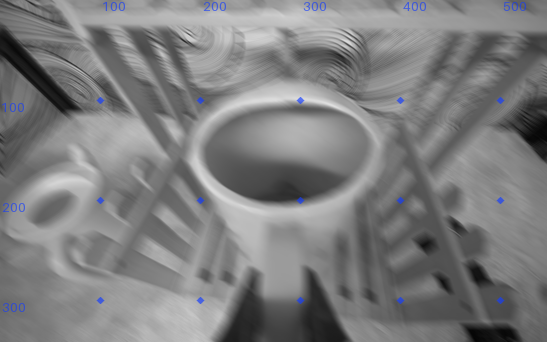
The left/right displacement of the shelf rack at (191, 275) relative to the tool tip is 12.1 centimeters to the left.
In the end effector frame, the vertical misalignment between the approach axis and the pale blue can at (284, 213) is 2.8 centimeters up.
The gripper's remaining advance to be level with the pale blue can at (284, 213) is 1.3 centimeters.
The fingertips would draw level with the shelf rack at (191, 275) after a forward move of 11.2 centimeters.
